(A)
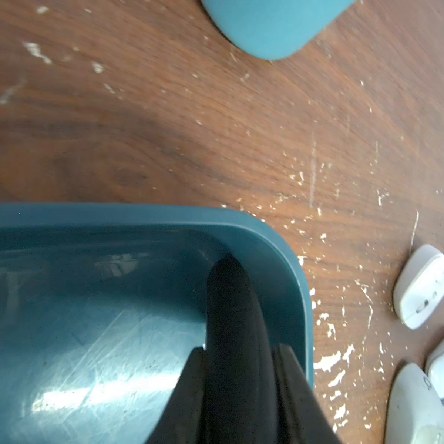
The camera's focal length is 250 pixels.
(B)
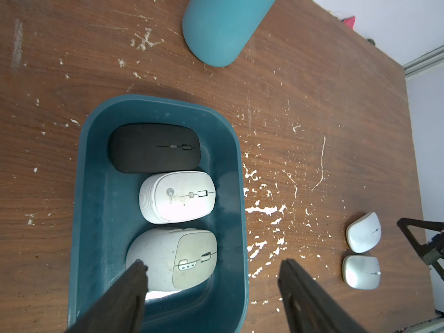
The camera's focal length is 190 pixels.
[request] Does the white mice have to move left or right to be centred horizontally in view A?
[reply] left
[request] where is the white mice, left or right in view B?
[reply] right
